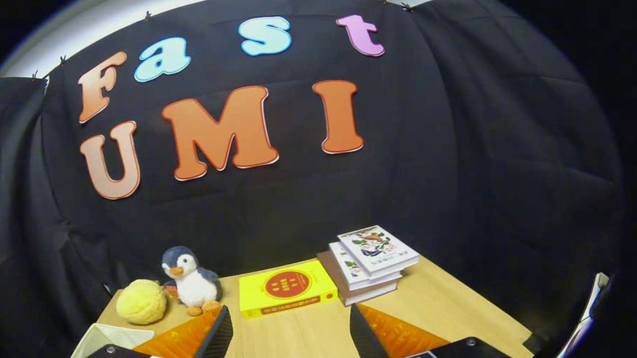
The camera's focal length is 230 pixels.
Need depth of the toy penguin seen at (x=191, y=280) from the camera. Measure in centimeters. Tell me briefly.

Around 48.5 centimeters.

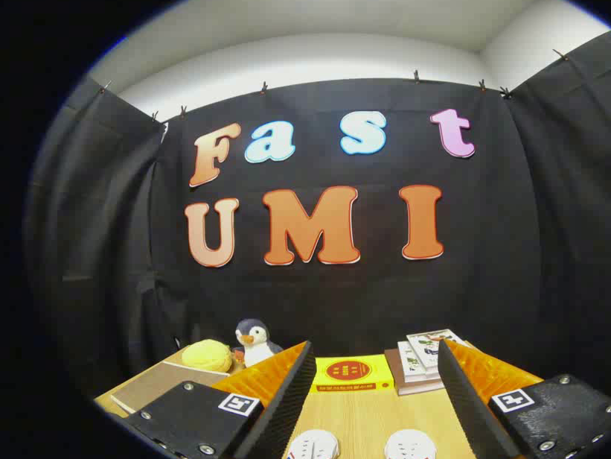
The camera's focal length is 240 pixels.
Need depth of the bench seen at (x=356, y=420) from the camera. Measure in centimeters. Tell me briefly.

Around 36.0 centimeters.

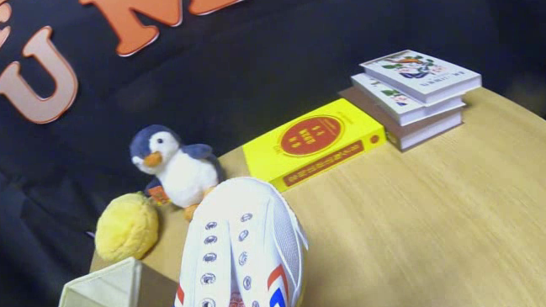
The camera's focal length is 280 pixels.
Need depth of pixel (x=92, y=93) from the camera. Measure in centimeters. Tell me briefly.

Around 64.7 centimeters.

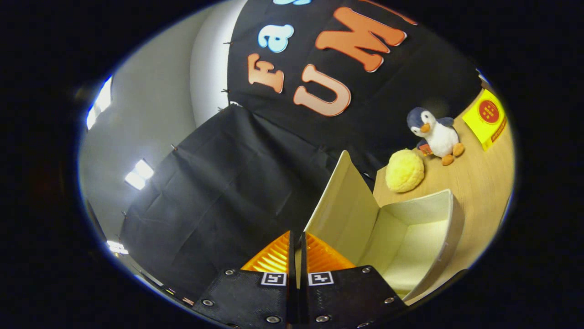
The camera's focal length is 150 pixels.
Need depth of the storage box seen at (x=410, y=237) from the camera. Measure in centimeters. Tell me briefly.

Around 28.7 centimeters.

